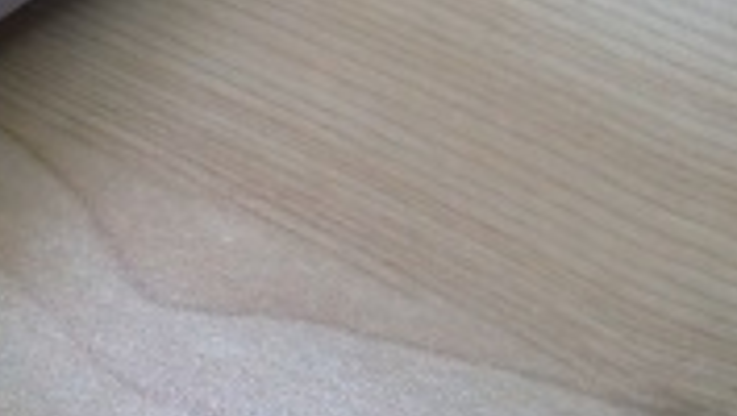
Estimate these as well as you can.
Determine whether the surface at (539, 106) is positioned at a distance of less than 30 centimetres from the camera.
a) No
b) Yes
b

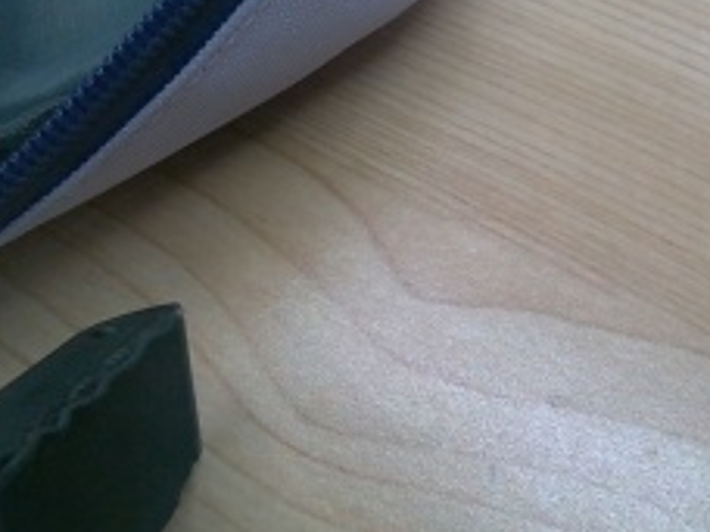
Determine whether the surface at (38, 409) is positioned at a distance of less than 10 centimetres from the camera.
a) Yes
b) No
a

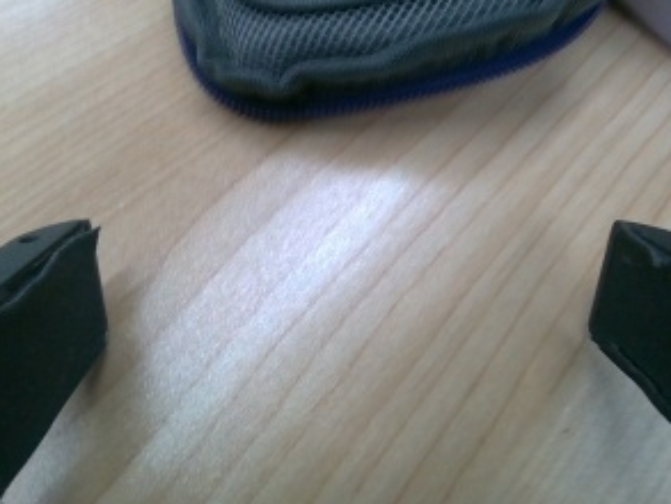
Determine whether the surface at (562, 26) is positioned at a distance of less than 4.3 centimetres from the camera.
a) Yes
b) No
b

